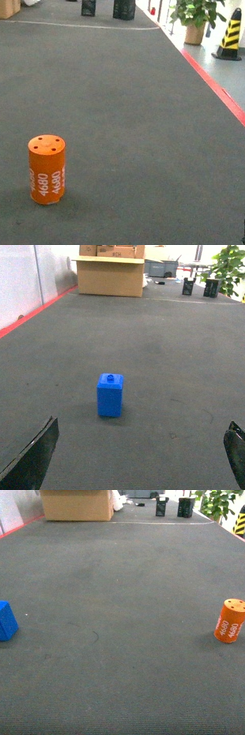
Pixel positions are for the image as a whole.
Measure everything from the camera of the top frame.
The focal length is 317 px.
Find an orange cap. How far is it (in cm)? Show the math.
Location: (48, 168)
Opposite edges: (47, 134), (47, 205)
Apparent size = 205 − 134 = 71 px
Physical size ≈ 8.6 cm
Depth = focal length × physical size ÷ apparent size = 317 × 8.6 ÷ 71 = 38.4 cm
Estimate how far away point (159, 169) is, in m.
0.459
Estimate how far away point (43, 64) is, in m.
0.815
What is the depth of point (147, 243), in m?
0.343
